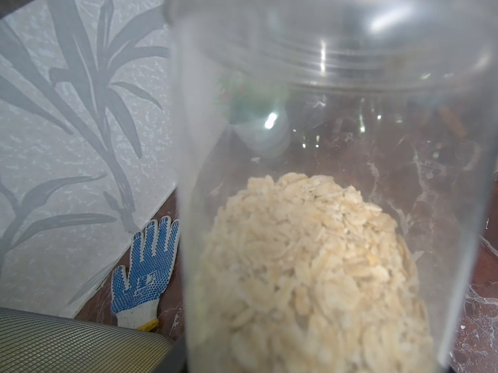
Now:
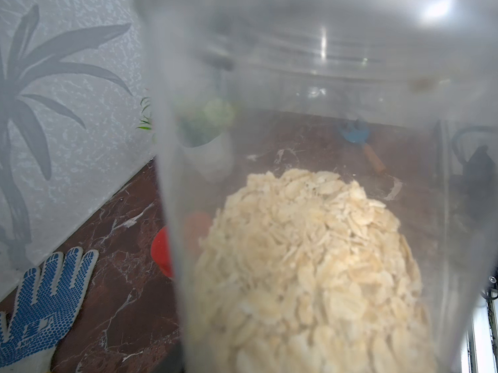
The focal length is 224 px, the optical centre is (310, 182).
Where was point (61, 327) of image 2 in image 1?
[161, 283]
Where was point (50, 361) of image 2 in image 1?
[156, 310]
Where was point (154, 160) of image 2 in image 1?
[220, 135]
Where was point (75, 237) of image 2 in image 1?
[165, 206]
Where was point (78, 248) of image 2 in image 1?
[167, 217]
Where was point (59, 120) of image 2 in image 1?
[141, 103]
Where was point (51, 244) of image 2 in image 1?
[149, 212]
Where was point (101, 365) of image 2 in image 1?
hidden
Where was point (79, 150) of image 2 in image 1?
[160, 130]
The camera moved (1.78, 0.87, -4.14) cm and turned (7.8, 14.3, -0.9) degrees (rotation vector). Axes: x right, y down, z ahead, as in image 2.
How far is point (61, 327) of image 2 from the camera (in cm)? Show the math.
In image 1: (161, 283)
Lens distortion: small, but non-square pixels can throw off triangulation
Depth by eye ≈ 34.4 cm
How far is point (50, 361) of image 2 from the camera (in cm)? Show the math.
In image 1: (156, 310)
Lens distortion: small, but non-square pixels can throw off triangulation
Depth by eye ≈ 32.3 cm
